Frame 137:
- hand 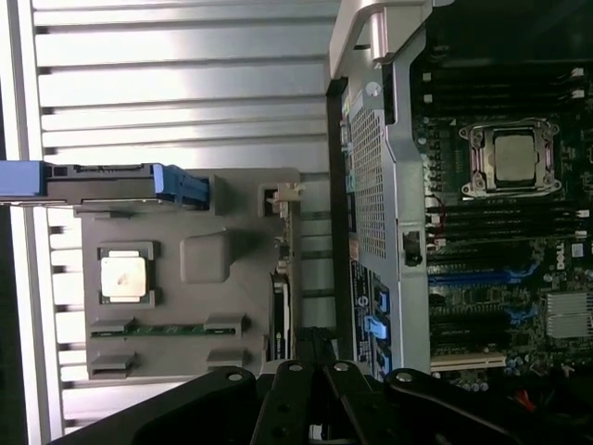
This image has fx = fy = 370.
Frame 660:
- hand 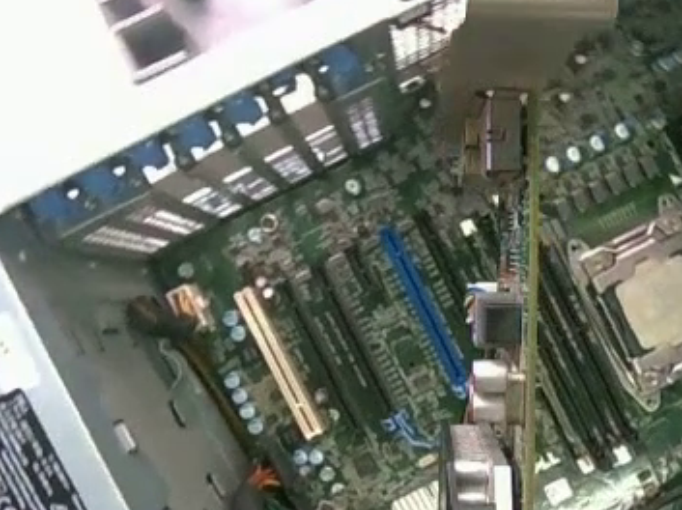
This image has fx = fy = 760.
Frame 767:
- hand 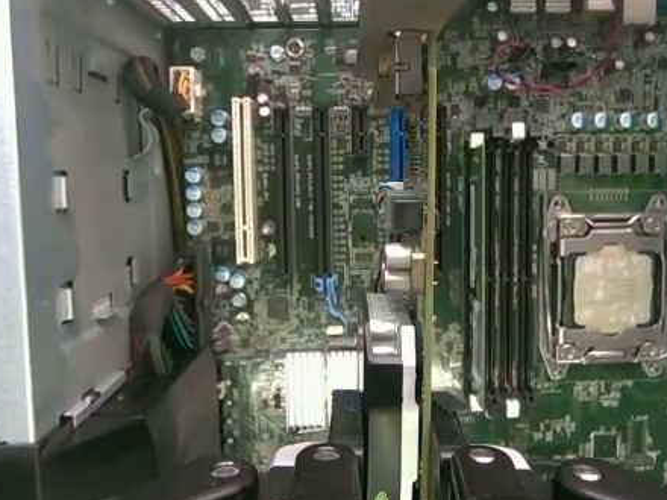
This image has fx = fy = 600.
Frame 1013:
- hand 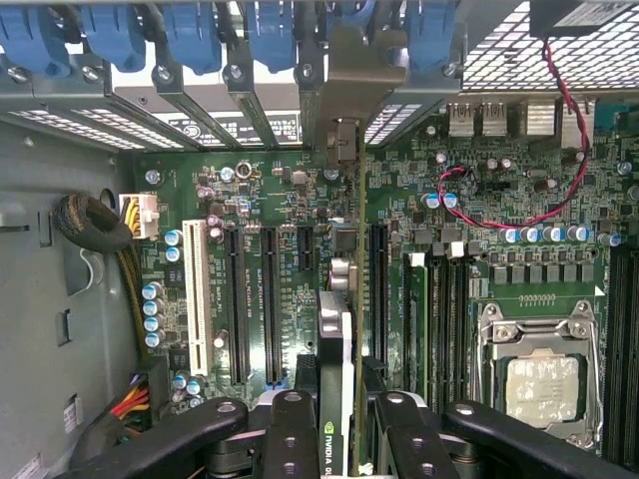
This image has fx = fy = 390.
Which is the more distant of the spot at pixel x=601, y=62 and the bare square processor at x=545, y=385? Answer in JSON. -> {"result": "bare square processor at x=545, y=385"}
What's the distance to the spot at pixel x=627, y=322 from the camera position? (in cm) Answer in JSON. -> {"result_cm": 23.2}
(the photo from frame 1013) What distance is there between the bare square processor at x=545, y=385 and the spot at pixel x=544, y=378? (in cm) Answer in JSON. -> {"result_cm": 0.4}
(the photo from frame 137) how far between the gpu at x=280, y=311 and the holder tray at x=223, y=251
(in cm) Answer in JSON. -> {"result_cm": 8.8}
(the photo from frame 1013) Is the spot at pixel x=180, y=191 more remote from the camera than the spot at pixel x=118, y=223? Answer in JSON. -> {"result": true}
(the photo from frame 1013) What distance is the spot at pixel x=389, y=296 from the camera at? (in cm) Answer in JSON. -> {"result_cm": 22.8}
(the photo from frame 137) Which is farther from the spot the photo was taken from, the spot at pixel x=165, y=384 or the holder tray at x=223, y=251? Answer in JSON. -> {"result": "spot at pixel x=165, y=384"}
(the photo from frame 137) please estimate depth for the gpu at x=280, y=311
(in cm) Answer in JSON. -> {"result_cm": 29.3}
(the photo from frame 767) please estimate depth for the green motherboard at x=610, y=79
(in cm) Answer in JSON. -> {"result_cm": 31.0}
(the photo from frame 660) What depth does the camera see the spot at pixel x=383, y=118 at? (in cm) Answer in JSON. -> {"result_cm": 36.8}
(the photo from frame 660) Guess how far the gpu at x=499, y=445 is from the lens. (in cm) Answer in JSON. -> {"result_cm": 14.0}
